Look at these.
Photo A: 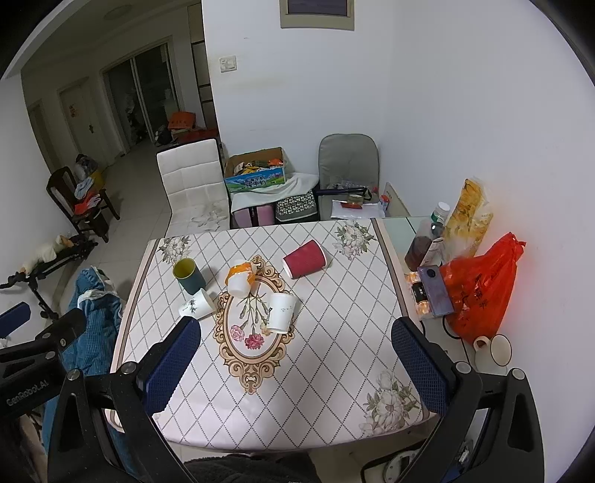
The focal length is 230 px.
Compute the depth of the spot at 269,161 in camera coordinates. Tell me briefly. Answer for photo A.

Roughly 1280 mm.

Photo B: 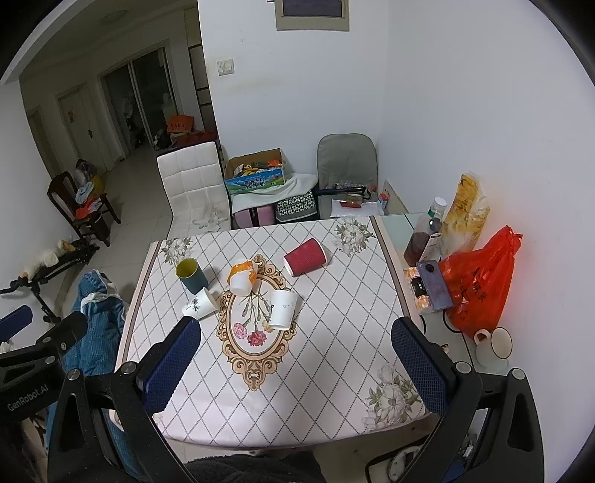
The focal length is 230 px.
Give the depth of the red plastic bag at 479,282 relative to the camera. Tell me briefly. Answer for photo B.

Roughly 430 mm from the viewpoint.

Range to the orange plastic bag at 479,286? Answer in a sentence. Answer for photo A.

The orange plastic bag at 479,286 sits about 428 mm away.

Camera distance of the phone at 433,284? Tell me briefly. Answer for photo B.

About 539 mm from the camera.

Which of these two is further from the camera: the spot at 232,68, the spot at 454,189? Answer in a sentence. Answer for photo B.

The spot at 232,68 is farther.

